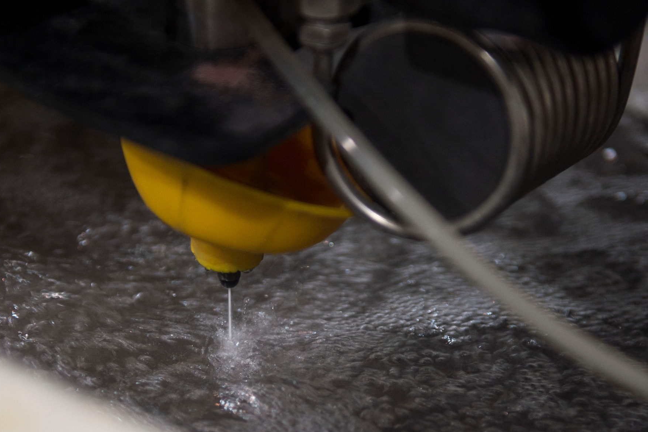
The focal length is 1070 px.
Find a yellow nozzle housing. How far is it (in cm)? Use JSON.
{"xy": [241, 202], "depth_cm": 51.6}
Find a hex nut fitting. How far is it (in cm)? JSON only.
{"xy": [324, 35], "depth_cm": 47.0}
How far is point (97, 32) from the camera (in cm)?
53.7
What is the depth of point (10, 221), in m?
0.772
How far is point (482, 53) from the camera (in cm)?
44.6
